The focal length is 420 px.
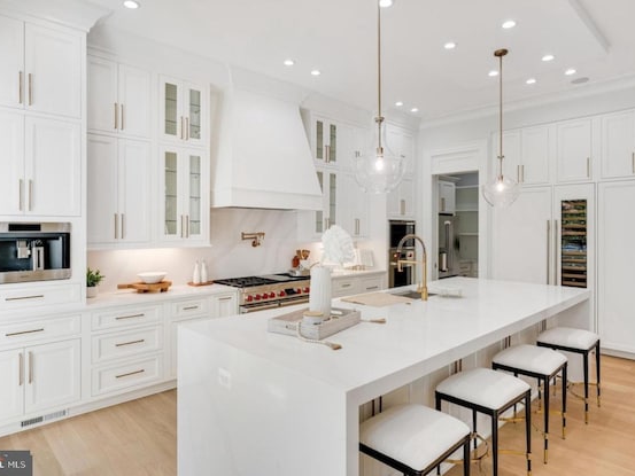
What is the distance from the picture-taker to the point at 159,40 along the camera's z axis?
346 cm

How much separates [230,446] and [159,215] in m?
2.33

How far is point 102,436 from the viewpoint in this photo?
110 inches

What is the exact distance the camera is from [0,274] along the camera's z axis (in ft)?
8.92

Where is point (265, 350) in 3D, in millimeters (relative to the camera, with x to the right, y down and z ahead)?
(-210, 458, 1707)

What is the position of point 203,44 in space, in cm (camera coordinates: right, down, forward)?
(-95, -162, 351)

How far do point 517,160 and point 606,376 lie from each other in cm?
257

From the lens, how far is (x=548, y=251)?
486cm

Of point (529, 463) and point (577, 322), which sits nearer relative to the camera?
point (529, 463)

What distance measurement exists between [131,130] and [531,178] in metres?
4.37

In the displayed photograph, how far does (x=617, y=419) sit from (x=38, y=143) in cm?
451

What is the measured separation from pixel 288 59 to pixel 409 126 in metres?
2.63

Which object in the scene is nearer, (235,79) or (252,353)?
(252,353)

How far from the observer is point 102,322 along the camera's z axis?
3.16 meters

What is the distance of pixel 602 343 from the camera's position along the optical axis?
4.51 m

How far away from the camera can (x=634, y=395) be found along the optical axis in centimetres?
347

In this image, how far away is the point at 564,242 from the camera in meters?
4.76

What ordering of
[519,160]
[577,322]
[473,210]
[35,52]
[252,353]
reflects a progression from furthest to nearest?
[473,210] > [519,160] > [577,322] > [35,52] > [252,353]

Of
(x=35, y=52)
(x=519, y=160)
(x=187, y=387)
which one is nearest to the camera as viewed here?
(x=187, y=387)

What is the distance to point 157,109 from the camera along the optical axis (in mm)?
3588

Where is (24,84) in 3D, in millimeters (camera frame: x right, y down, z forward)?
(-1935, -1017, 2785)

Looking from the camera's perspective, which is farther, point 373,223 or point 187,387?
point 373,223

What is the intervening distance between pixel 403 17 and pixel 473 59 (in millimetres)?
1053
